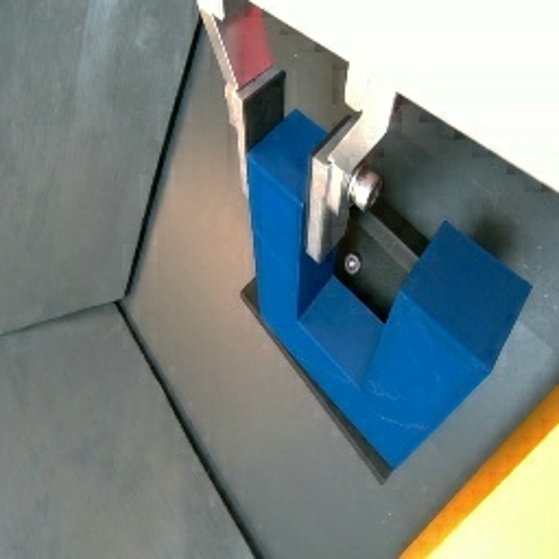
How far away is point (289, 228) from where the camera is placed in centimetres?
13.8

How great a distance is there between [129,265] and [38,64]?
15.0 centimetres

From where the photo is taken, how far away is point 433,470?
200mm

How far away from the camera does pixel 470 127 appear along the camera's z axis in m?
0.067

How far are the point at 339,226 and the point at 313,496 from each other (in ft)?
0.598

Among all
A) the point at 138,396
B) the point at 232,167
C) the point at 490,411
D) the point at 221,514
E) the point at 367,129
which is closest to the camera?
the point at 367,129

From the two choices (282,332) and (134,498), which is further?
(134,498)

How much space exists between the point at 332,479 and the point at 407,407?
126 mm

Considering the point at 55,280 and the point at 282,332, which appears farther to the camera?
the point at 55,280

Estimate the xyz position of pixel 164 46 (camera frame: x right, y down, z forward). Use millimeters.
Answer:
(-89, -143, 278)

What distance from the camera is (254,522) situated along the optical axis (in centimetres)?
28.9

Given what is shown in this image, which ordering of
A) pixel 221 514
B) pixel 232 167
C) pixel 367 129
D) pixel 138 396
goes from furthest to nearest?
1. pixel 138 396
2. pixel 221 514
3. pixel 232 167
4. pixel 367 129

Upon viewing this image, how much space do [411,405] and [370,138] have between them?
3.15 inches

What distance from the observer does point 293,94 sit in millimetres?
235

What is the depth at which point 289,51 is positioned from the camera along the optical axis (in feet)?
0.769

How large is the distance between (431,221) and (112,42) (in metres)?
0.264

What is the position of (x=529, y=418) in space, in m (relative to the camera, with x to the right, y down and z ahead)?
(0.126, 0.052, 0.167)

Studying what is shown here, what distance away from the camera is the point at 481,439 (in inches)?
7.24

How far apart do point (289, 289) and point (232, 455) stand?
180 mm

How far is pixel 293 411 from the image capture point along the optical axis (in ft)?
0.840

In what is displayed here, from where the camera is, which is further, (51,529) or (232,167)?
(51,529)

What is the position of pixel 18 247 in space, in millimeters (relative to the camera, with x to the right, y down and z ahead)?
(-254, -23, 336)

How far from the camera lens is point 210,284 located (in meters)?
0.297
